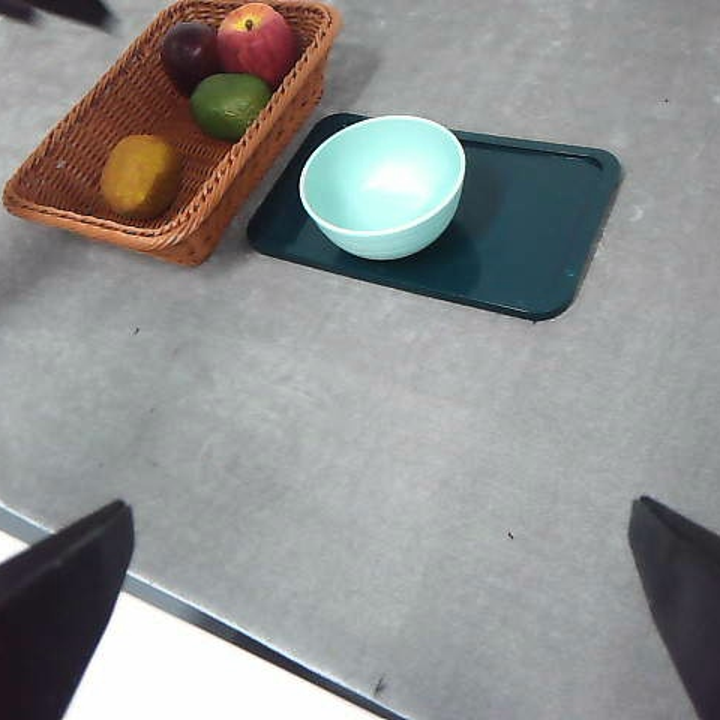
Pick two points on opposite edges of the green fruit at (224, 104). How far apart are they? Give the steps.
Actual span ~ 5.9 cm
Opposite edges: (205, 131), (247, 74)
Apparent span = sqrt((247 - 205)**2 + (131 - 74)**2) = 71 px
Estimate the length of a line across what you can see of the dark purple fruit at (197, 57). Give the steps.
Actual span ~ 5.2 cm
Opposite edges: (163, 61), (217, 55)
Apparent span = sqrt((217 - 163)**2 + (61 - 55)**2) = 54 px
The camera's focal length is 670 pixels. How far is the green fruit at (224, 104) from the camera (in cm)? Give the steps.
Distance from the camera = focal length * actual span / apparent span = 670 * 5.9 / 71 = 55.7 cm
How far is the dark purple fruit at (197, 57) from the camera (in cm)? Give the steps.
Distance from the camera = focal length * actual span / apparent span = 670 * 5.2 / 54 = 64.5 cm
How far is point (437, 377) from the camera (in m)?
0.453
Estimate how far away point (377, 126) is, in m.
0.514
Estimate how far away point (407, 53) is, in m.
0.648
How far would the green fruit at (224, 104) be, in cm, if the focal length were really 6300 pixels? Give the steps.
Distance from the camera = focal length * actual span / apparent span = 6300 * 5.9 / 71 = 523.5 cm
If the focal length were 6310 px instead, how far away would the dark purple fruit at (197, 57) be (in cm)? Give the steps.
Distance from the camera = focal length * actual span / apparent span = 6310 * 5.2 / 54 = 607.6 cm
